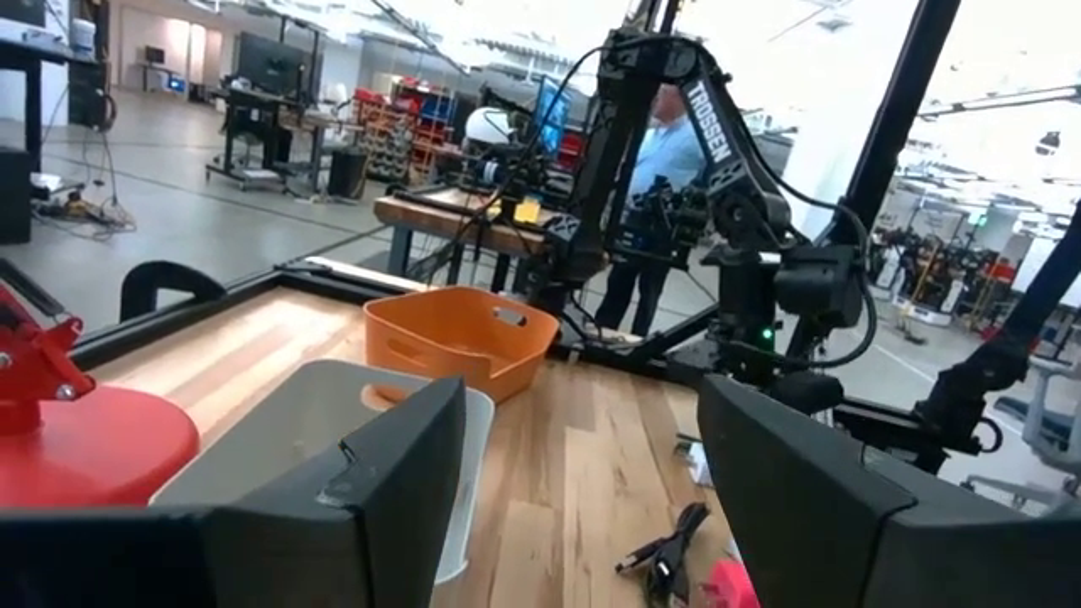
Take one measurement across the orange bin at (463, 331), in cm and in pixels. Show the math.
True size ≈ 18.9 cm
Edges: (365, 309), (540, 361)
Size in pixels = √((540 − 365)² + (361 − 309)²) = 183 px
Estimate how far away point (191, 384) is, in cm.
47.5
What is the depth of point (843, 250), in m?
0.518
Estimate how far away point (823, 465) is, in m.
0.068
